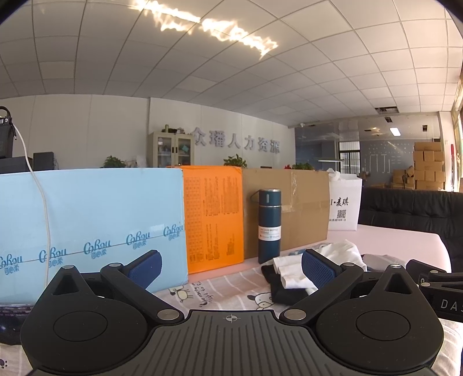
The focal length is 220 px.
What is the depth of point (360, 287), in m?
0.08
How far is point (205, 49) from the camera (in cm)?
229.0
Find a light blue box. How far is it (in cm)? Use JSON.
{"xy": [87, 228], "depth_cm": 30.8}
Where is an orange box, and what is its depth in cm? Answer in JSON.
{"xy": [214, 220], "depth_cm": 58.5}
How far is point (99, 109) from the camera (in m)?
3.20
